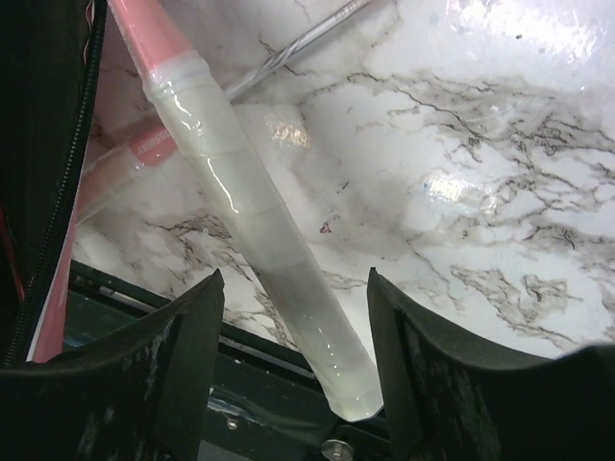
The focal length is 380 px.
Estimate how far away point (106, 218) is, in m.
0.27
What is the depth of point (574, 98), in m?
0.17
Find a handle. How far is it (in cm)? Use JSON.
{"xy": [293, 278], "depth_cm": 14.9}
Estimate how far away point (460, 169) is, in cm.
20.0
